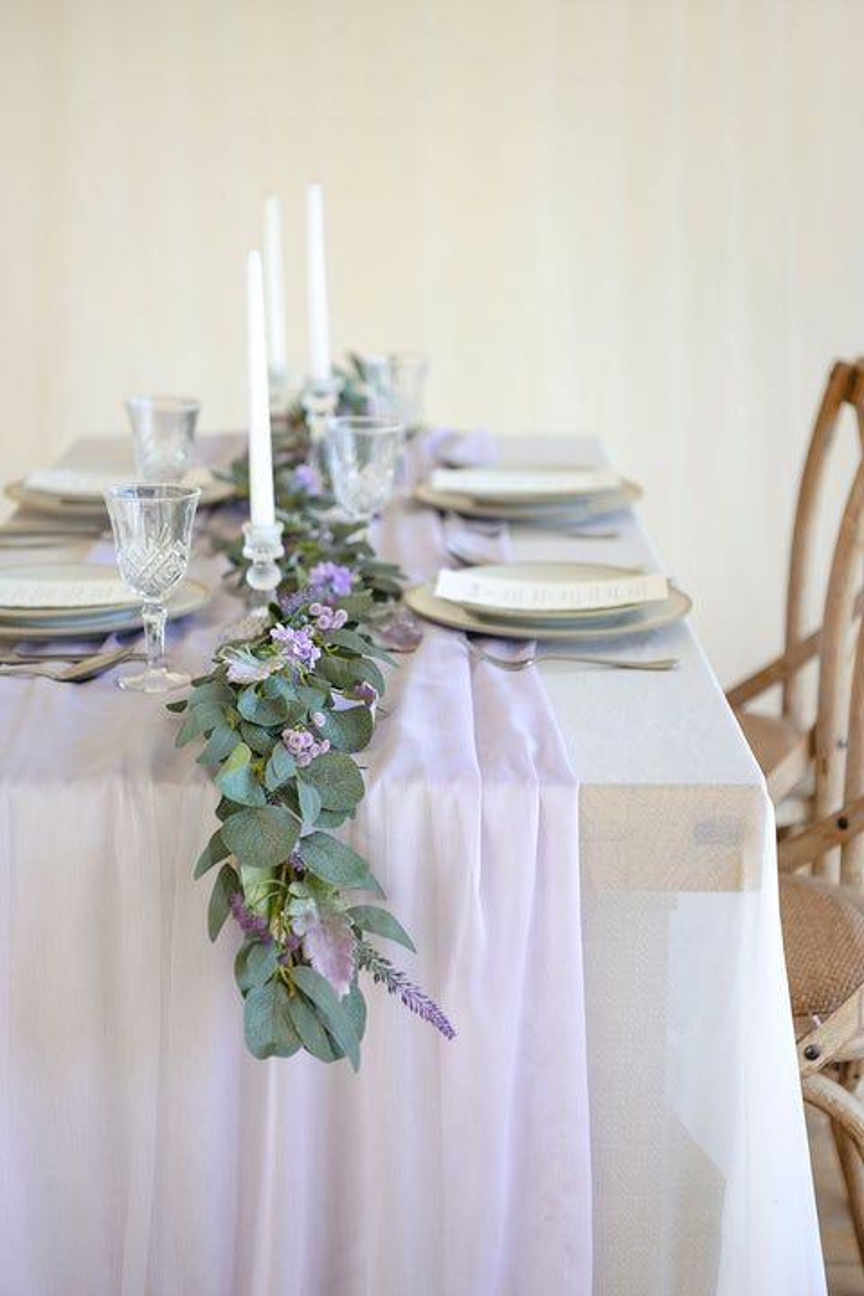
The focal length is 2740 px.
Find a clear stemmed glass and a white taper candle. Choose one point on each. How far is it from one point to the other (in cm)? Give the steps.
Clear stemmed glass: pixel (153, 564), depth ≈ 236.2 cm
White taper candle: pixel (258, 400), depth ≈ 249.5 cm
Offset in the image plane ≈ 17.4 cm
Depth offset = 249.5 - 236.2 = 13.3 cm
Straight-line distance = sqrt(offset in the image plane^2 + depth offset^2) = sqrt(17.4^2 + 13.3^2) = 21.9 cm
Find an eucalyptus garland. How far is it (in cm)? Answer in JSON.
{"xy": [301, 782], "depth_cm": 210.3}
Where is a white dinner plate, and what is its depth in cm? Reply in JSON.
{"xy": [557, 632], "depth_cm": 256.3}
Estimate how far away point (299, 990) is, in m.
2.05
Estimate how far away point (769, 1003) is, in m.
2.19
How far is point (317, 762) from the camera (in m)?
2.13
